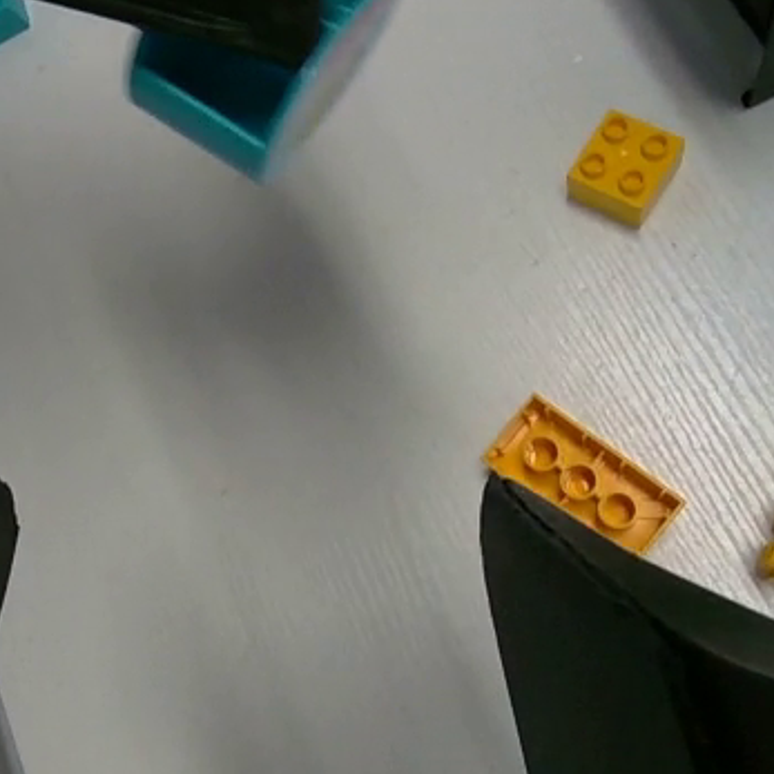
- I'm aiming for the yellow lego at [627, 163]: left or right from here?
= right
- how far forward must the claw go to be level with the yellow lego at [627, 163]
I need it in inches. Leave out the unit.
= 7.7
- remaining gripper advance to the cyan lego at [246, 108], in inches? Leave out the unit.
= 2.5
